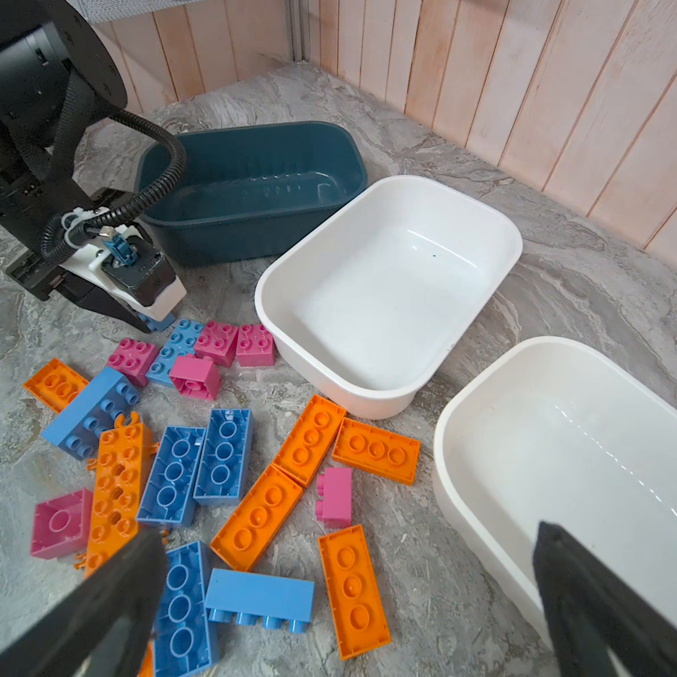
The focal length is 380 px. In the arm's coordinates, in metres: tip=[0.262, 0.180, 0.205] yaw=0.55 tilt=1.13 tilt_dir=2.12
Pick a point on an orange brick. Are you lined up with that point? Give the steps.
Orange brick: at (362, 631)
Where the gripper would land if lowered vertically: (338, 607)
Offset right in the image ≈ 0.014 m
Offset up in the image ≈ -0.011 m
Image right, in the arm's axes = (cos(yaw), sin(yaw)) = (cos(0.55), sin(0.55)) = (0.853, 0.523)
Image up, in the arm's axes = (-sin(yaw), cos(yaw)) = (-0.523, 0.853)
Move = offset right · image right + offset up · image up = 0.014 · (0.853, 0.523) + (-0.011) · (-0.523, 0.853) = (0.018, -0.002) m
Target = tip + move = (0.262, 0.180) + (0.018, -0.002) = (0.280, 0.178) m
Distance to move = √(0.018² + (-0.002)²) = 0.018 m
Lined up (within 0.02 m)? 0.018 < 0.02, so yes
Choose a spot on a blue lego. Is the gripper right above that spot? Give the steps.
Blue lego: at (106, 398)
Where the gripper would land if lowered vertically: (338, 607)
Offset right in the image ≈ -0.186 m
Offset up in the image ≈ 0.128 m
Image right, in the arm's axes = (cos(yaw), sin(yaw)) = (cos(0.55), sin(0.55)) = (0.853, 0.523)
Image up, in the arm's axes = (-sin(yaw), cos(yaw)) = (-0.523, 0.853)
Move = offset right · image right + offset up · image up = -0.186 · (0.853, 0.523) + 0.128 · (-0.523, 0.853) = (-0.226, 0.012) m
Target = tip + move = (0.262, 0.180) + (-0.226, 0.012) = (0.036, 0.192) m
Distance to move = √((-0.226)² + 0.012²) = 0.226 m
Lined up (within 0.02 m)? 0.226 ≥ 0.02, so no
